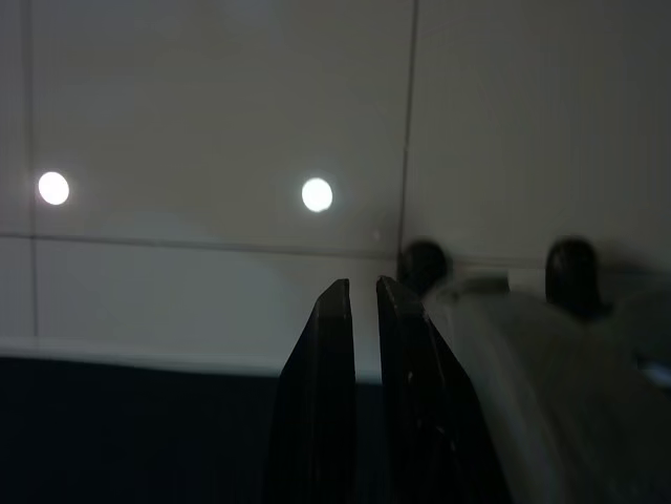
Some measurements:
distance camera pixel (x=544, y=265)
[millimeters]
The depth is 625 mm.

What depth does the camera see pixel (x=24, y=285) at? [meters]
It's about 0.631 m away.

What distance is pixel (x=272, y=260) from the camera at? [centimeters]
Depth: 62.3 cm.

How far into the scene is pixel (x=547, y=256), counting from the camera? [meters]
I'd estimate 0.621 m.

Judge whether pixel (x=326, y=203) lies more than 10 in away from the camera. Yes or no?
Yes.

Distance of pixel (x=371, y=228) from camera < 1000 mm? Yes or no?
Yes.

